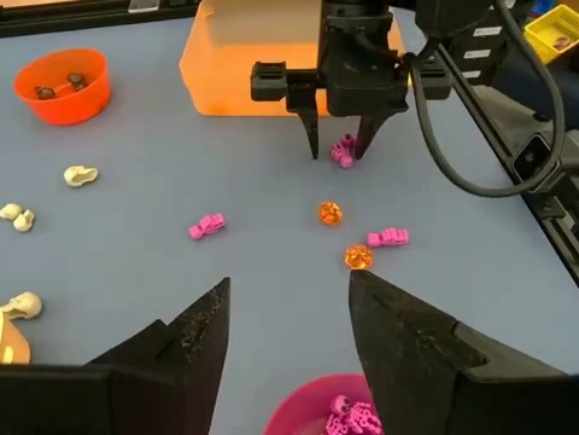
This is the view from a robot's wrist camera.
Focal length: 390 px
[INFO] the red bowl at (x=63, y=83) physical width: 4 inches.
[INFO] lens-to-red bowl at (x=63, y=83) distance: 21 inches.
